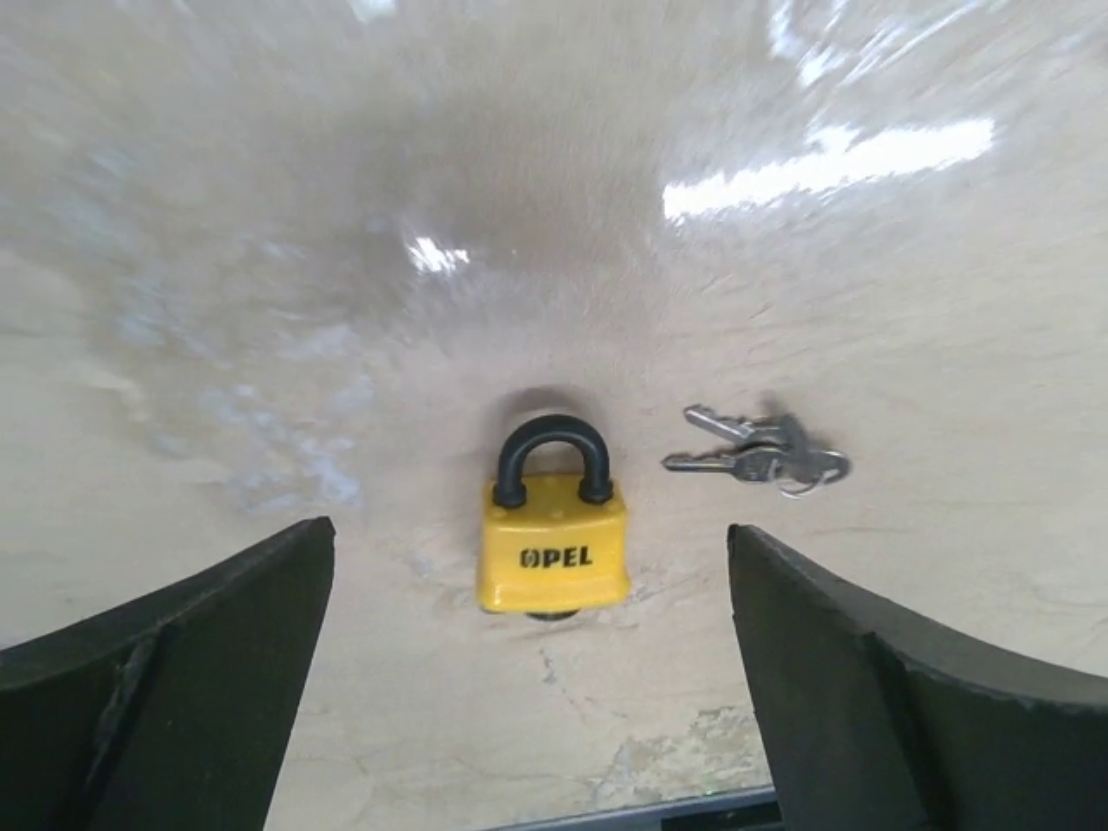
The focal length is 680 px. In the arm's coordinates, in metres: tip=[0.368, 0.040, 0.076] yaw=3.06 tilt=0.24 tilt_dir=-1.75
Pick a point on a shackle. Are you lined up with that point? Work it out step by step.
Shackle: pixel (541, 431)
Where the gripper would land: (529, 385)
Error right in the picture ≈ 0.003 m
Error up in the picture ≈ -0.009 m
Picture right, in the arm's axes = (cos(yaw), sin(yaw)) = (cos(3.06), sin(3.06)) = (-0.997, 0.082)
Picture up, in the arm's axes = (-sin(yaw), cos(yaw)) = (-0.082, -0.997)
Move = error right * picture right + error up * picture up = 0.003 * (-0.997, 0.082) + (-0.009) * (-0.082, -0.997) = (-0.002, 0.009) m
Goal = tip + move = (0.368, 0.040) + (-0.002, 0.009) = (0.366, 0.049) m
Distance to move = sqrt((-0.002)^2 + 0.009^2) = 0.009 m
Lined up (within 0.02 m)? 0.009 < 0.02, so yes
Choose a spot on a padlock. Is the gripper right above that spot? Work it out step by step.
Padlock: pixel (556, 527)
Where the gripper would land: (529, 385)
Error right in the picture ≈ 0.008 m
Error up in the picture ≈ -0.034 m
Picture right, in the arm's axes = (cos(yaw), sin(yaw)) = (cos(3.06), sin(3.06)) = (-0.997, 0.082)
Picture up, in the arm's axes = (-sin(yaw), cos(yaw)) = (-0.082, -0.997)
Move = error right * picture right + error up * picture up = 0.008 * (-0.997, 0.082) + (-0.034) * (-0.082, -0.997) = (-0.005, 0.035) m
Goal = tip + move = (0.368, 0.040) + (-0.005, 0.035) = (0.363, 0.075) m
Distance to move = sqrt((-0.005)^2 + 0.035^2) = 0.035 m
Lined up (within 0.02 m)? 0.035 >= 0.02, so no
